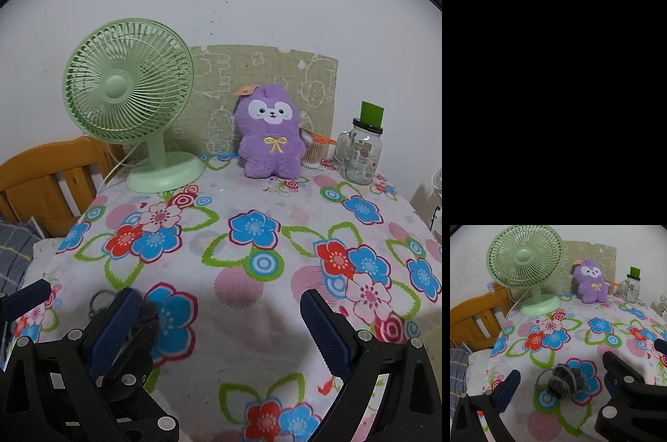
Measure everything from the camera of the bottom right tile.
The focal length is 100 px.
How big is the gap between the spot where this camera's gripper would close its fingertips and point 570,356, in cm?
9.1

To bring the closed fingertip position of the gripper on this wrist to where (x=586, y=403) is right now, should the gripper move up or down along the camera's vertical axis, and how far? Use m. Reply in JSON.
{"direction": "down", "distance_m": 0.070}

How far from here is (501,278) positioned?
0.23 m

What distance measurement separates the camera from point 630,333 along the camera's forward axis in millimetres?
249

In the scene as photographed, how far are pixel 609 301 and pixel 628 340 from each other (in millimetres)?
247

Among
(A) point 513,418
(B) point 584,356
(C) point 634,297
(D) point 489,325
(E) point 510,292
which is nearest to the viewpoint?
(A) point 513,418

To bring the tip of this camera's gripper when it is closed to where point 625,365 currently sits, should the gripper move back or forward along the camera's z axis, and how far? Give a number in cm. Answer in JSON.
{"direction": "back", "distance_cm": 6.6}

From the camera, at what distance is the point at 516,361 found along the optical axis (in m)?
0.22

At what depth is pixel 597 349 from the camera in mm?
220

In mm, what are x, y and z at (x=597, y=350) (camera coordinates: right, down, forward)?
(88, 36, 220)

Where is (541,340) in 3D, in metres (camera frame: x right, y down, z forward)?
(-0.042, 0.017, 0.261)

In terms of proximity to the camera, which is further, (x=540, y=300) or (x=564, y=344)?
(x=540, y=300)

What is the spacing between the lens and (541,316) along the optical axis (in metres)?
0.35

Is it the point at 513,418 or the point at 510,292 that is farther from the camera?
the point at 510,292

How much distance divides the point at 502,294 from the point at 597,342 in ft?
1.48

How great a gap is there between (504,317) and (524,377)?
0.42 meters

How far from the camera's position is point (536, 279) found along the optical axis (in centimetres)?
26.0

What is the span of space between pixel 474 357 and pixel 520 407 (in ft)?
1.33

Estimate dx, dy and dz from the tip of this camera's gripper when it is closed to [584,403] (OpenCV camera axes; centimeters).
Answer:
(3.8, 7.0, 1.0)

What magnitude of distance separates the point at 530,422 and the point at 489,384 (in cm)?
12.5

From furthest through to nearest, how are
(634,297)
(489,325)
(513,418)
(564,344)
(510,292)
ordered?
(489,325) > (510,292) > (634,297) > (564,344) > (513,418)

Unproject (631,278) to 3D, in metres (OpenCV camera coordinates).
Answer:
(0.330, -0.266, 0.334)

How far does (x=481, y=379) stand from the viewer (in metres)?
0.26

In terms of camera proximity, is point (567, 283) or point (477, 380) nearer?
point (477, 380)

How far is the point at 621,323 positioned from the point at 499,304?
0.53m

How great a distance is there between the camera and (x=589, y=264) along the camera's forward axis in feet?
1.23

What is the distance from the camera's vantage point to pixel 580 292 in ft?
1.30
